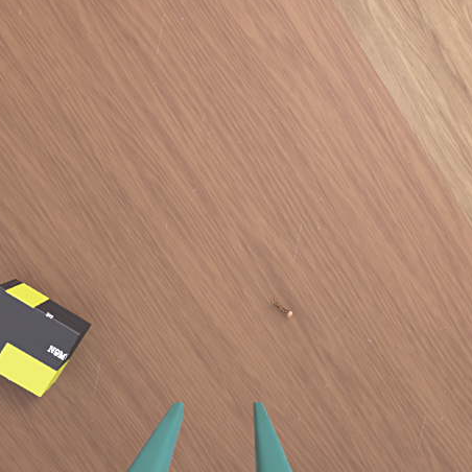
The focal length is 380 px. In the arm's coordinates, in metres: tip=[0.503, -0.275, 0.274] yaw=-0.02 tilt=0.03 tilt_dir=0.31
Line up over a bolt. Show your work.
Bolt: pixel (282, 308)
Where the gripper would land: (227, 284)
Error right in the image ≈ 0.054 m
Error up in the image ≈ -0.024 m
Image right, in the arm's axes = (cos(yaw), sin(yaw)) = (cos(-0.02), sin(-0.02)) = (1.000, -0.020)
Image up, in the arm's axes = (-sin(yaw), cos(yaw)) = (0.020, 1.000)
Move = error right · image right + error up · image up = 0.054 · (1.000, -0.020) + (-0.024) · (0.020, 1.000) = (0.054, -0.025) m
Goal = tip + move = (0.503, -0.275) + (0.054, -0.025) = (0.557, -0.300) m
Length of the move = √(0.054² + (-0.025)²) = 0.060 m
Already lined up (within 0.02 m)? 0.060 ≥ 0.02, so no
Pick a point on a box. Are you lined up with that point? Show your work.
Box: pixel (24, 336)
Where the gripper would land: (227, 284)
Error right in the image ≈ -0.180 m
Error up in the image ≈ -0.042 m
Image right, in the arm's axes = (cos(yaw), sin(yaw)) = (cos(-0.02), sin(-0.02)) = (1.000, -0.020)
Image up, in the arm's axes = (-sin(yaw), cos(yaw)) = (0.020, 1.000)
Move = error right · image right + error up · image up = -0.180 · (1.000, -0.020) + (-0.042) · (0.020, 1.000) = (-0.181, -0.038) m
Goal = tip + move = (0.503, -0.275) + (-0.181, -0.038) = (0.322, -0.313) m
Length of the move = √((-0.181)² + (-0.038)²) = 0.185 m
Lined up (within 0.02 m)? 0.185 ≥ 0.02, so no
